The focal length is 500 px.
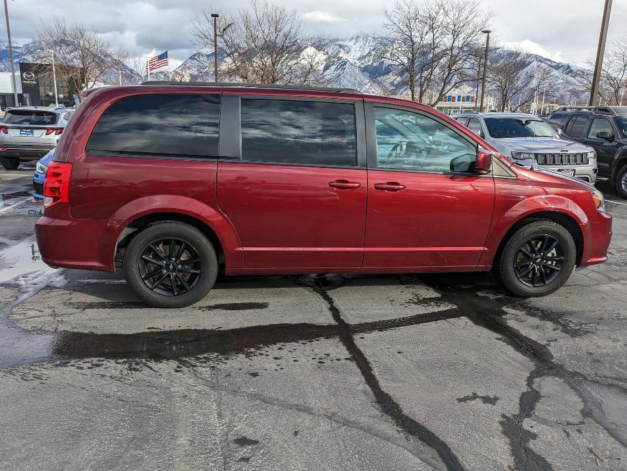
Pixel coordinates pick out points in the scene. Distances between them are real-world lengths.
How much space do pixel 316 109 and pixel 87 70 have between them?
3877 cm

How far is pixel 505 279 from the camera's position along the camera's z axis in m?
4.76

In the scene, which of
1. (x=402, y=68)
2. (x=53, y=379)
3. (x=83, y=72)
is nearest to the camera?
(x=53, y=379)

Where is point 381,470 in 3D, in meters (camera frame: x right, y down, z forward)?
(0.32, 1.12, 2.38)

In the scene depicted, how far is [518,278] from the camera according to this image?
189 inches

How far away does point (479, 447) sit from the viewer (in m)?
2.56

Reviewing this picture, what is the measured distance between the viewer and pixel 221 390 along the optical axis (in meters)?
3.10

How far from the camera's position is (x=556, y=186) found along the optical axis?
469 cm

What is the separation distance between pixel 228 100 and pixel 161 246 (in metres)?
1.38

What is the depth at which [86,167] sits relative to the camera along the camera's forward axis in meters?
4.12

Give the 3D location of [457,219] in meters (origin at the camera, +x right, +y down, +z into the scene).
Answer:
(1.30, -0.14, 4.53)

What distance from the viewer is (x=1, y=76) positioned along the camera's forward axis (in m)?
70.5

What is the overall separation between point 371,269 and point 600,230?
228 cm

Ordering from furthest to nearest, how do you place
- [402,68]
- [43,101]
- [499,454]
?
1. [43,101]
2. [402,68]
3. [499,454]

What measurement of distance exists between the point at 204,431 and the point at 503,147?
31.4ft

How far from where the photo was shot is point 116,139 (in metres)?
4.21

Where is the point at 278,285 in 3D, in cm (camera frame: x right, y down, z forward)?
(-36, 51, 510)

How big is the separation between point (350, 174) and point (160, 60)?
2613cm

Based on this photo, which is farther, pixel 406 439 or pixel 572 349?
pixel 572 349

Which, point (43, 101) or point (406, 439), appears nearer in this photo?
point (406, 439)

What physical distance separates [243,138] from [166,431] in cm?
247

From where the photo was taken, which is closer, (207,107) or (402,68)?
(207,107)

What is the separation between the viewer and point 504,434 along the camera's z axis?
8.78ft
